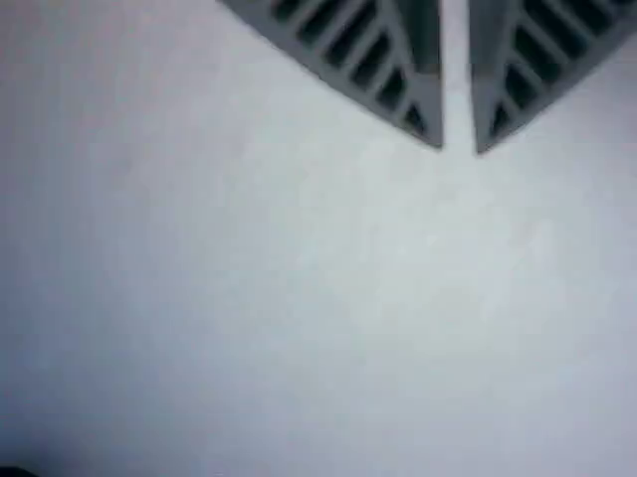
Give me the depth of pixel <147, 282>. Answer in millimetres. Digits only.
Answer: 185
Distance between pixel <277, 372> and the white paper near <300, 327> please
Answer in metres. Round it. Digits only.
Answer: 0.02
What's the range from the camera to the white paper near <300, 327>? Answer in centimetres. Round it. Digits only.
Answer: 18
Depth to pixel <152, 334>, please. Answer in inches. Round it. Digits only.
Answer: 7
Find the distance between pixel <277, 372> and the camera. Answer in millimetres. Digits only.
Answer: 169
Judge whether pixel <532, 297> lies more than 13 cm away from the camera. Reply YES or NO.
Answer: YES
